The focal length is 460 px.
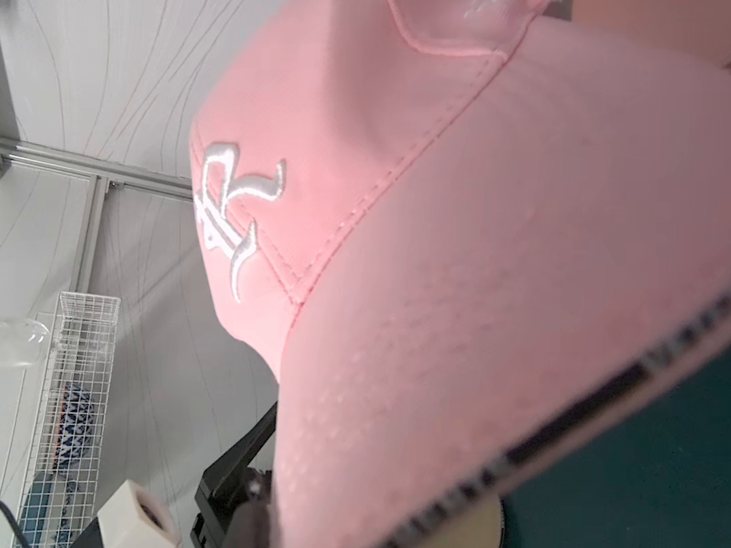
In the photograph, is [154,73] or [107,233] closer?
[154,73]

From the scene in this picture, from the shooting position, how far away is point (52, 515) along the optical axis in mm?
508

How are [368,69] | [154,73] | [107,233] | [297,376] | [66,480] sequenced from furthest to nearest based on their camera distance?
[107,233], [154,73], [66,480], [368,69], [297,376]

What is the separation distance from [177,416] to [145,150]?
1.444ft

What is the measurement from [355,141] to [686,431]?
12.26 inches

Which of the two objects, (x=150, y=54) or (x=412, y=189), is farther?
(x=150, y=54)

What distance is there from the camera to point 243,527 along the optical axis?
0.081 metres

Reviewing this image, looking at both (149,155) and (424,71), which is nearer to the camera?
(424,71)

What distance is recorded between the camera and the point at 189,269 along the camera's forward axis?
2.650 ft

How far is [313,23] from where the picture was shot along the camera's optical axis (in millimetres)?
146

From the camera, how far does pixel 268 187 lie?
131 mm

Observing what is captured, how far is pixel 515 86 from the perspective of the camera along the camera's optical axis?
9.6 cm

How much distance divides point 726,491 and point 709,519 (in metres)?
0.018

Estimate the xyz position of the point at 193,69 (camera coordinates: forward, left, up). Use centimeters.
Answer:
(61.3, 24.4, 27.2)

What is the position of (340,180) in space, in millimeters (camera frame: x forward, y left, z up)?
(111, 7, 21)

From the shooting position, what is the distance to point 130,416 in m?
0.689

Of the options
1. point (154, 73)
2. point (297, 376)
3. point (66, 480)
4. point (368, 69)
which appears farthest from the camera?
point (154, 73)

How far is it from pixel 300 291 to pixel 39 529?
24.35 inches

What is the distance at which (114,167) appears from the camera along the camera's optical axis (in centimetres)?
76.0

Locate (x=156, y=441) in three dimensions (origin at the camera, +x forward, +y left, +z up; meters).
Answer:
(0.701, 0.345, -0.259)

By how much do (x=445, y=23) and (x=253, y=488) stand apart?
24.2cm

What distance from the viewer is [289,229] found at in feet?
0.393
